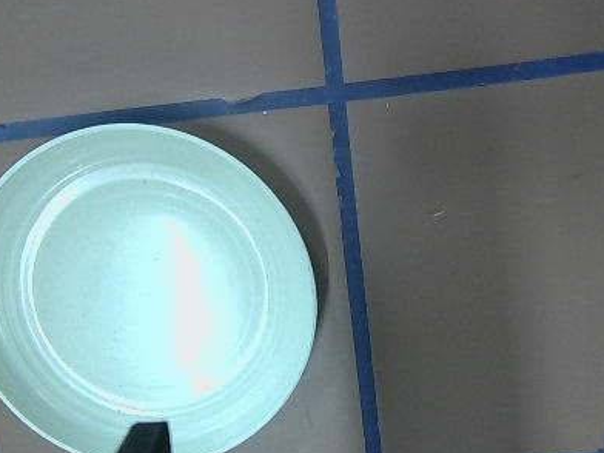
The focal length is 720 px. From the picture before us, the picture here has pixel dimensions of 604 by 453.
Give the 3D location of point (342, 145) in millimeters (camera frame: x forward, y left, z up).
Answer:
(407, -23, 45)

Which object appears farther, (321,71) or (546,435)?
(546,435)

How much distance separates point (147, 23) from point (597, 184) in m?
0.265

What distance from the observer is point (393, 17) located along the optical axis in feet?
1.291

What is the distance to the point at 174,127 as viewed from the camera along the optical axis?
0.411 metres

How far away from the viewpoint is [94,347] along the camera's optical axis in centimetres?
42.9

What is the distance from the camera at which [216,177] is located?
0.402m

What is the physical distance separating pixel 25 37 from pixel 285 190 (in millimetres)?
165

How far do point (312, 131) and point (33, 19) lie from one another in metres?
0.163

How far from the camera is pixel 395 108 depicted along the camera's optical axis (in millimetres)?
402

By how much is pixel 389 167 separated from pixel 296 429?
169mm

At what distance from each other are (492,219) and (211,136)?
0.545ft

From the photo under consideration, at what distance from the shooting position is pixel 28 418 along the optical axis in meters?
0.419

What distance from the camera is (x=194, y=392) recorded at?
1.410ft

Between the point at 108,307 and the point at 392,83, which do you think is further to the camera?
the point at 108,307

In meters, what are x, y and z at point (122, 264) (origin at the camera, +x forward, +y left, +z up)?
(0.421, 0.103, -0.022)

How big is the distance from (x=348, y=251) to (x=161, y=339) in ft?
0.401

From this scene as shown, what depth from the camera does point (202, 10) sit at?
39.9cm

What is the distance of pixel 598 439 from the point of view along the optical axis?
1.408ft

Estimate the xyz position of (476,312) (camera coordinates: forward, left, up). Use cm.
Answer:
(41.9, -10.3, -5.0)
